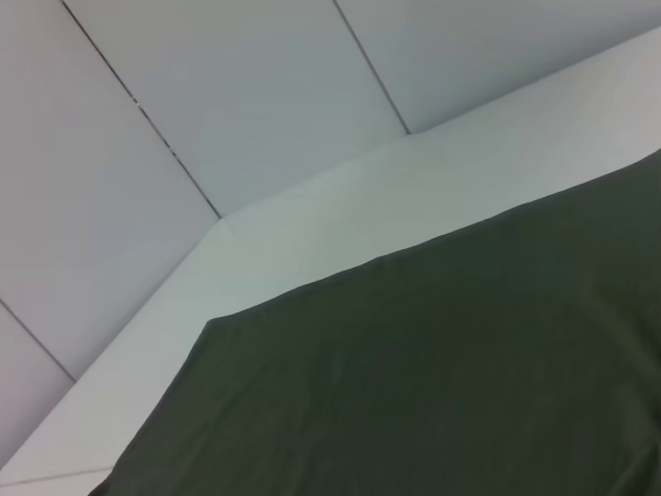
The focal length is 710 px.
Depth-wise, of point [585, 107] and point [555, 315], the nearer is point [555, 315].
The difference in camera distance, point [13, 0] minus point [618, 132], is 13.2in.
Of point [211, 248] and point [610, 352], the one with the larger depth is point [211, 248].
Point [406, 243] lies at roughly 27.7in from the camera.
